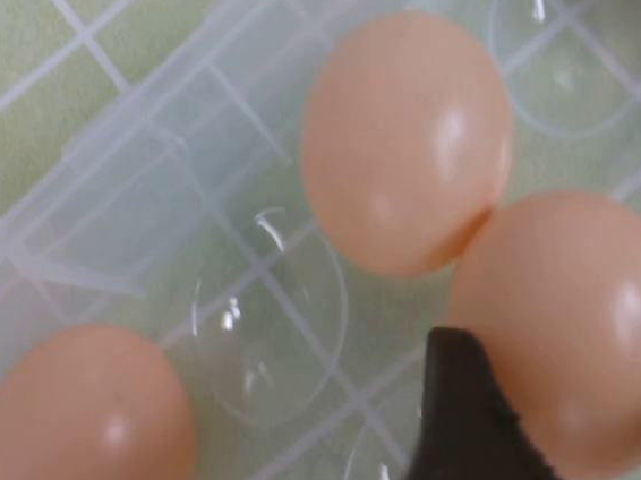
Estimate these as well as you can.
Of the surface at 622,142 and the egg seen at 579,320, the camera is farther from the surface at 622,142.
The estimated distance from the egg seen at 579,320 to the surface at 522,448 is 4.3 cm.
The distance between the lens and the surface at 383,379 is 17.4 cm.
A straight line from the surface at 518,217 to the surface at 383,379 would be 6.7 cm long.
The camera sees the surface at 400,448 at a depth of 17.0 cm.
